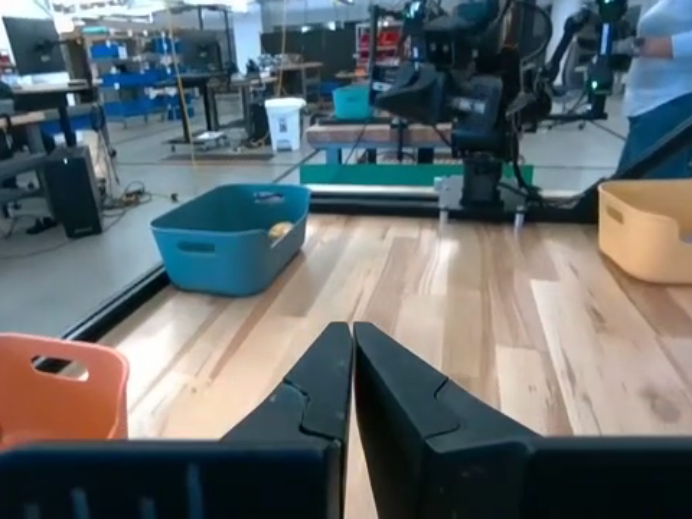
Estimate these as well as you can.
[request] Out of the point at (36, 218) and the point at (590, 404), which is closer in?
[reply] It's the point at (590, 404).
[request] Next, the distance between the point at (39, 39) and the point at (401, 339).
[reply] About 429 centimetres apart.
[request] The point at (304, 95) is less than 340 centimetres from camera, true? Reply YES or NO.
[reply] NO
